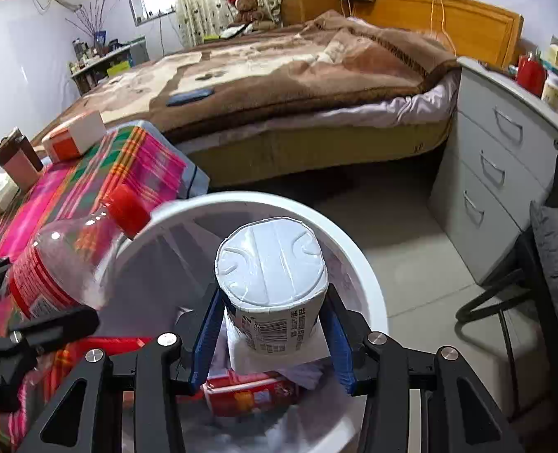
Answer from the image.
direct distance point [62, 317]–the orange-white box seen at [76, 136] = 43.2cm
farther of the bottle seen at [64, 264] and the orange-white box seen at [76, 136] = the orange-white box
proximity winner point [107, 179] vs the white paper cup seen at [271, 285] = the white paper cup seen at [271, 285]
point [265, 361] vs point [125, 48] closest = point [265, 361]
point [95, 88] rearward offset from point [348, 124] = 56.3cm
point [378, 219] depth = 83.4cm
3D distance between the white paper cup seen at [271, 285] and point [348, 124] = 59.0cm
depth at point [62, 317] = 7.9cm
